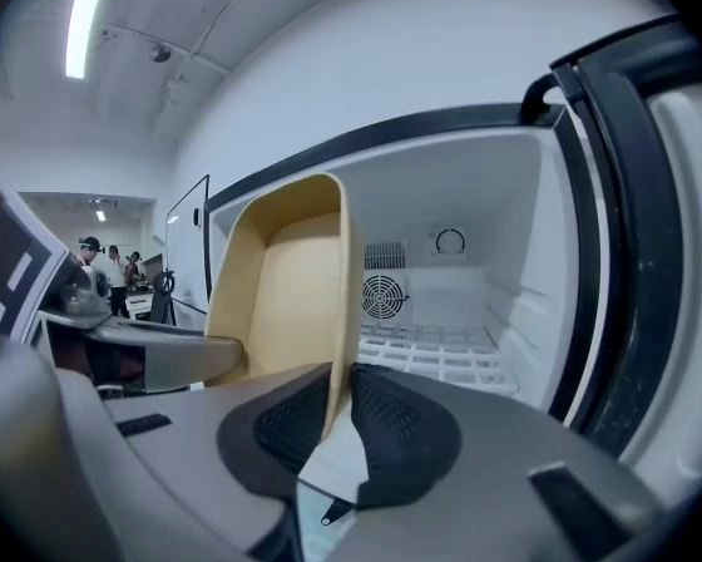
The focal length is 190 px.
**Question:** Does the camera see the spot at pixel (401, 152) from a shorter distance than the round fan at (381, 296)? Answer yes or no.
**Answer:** Yes

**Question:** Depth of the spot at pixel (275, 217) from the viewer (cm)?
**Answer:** 15.2 centimeters

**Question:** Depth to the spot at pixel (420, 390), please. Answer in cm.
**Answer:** 6.9 centimeters

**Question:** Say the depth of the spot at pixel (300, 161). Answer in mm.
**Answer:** 148 millimeters

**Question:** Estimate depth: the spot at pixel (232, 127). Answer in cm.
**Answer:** 99.9 centimeters

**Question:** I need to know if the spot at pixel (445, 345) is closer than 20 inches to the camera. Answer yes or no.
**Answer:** Yes

